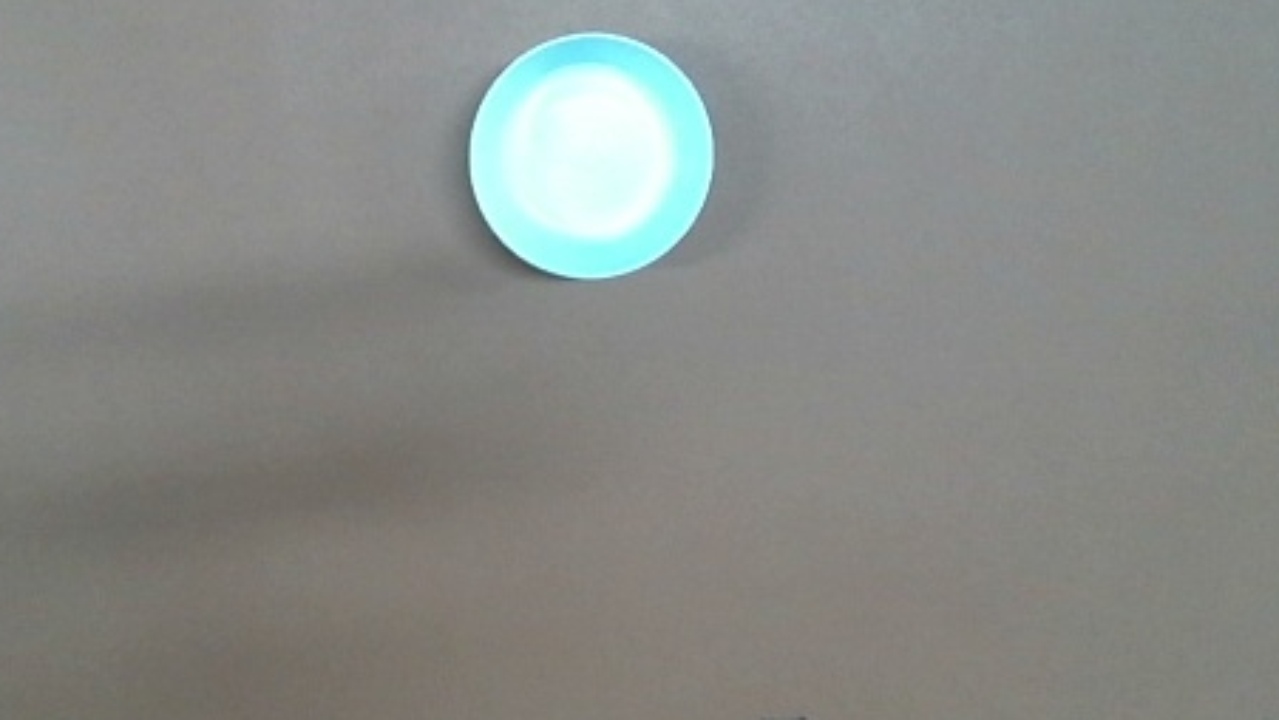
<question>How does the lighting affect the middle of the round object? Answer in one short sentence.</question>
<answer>Its centre is overexposed and looks almost pure white.</answer>
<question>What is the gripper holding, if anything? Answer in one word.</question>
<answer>Nothing</answer>
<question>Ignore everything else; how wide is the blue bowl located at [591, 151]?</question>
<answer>0.128 metres</answer>
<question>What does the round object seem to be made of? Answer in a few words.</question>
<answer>Probably smooth plastic</answer>
